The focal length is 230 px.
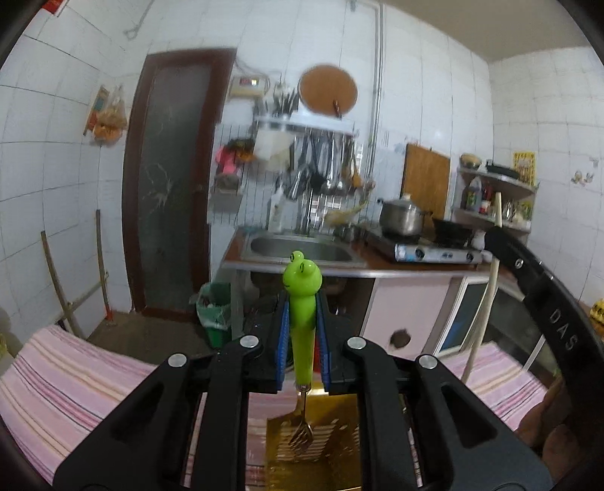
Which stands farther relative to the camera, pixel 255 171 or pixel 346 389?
pixel 255 171

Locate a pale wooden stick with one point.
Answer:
(487,298)

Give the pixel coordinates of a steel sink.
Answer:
[302,247]

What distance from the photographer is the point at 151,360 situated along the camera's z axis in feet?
3.354

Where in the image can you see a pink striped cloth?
[76, 385]

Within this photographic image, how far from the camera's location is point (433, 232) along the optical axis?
140.9cm

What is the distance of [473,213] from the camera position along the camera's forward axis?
4.527ft

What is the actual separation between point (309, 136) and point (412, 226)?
735 millimetres

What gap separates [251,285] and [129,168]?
1.106m

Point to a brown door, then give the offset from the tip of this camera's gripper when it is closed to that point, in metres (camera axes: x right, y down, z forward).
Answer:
[174, 181], offset (-0.773, -0.390, 1.096)

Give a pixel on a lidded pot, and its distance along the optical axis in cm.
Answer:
(402, 217), 106.7 cm

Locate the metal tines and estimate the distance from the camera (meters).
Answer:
(301,440), 0.150 meters

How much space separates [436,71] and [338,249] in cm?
165.3

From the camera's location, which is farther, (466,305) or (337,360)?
(466,305)

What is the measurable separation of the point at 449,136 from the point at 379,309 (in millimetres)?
1428

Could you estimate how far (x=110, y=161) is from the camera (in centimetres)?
107.9

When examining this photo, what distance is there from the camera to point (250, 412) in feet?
0.822

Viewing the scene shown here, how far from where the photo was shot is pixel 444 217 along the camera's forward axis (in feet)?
5.068

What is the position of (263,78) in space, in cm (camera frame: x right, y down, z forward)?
(-22.6, -94.4, 110.5)

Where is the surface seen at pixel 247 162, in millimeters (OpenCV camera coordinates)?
(-310, -437, 1235)

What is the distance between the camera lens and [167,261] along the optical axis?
134.6 centimetres

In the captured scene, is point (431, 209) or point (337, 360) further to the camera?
point (431, 209)

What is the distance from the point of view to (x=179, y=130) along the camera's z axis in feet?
3.761
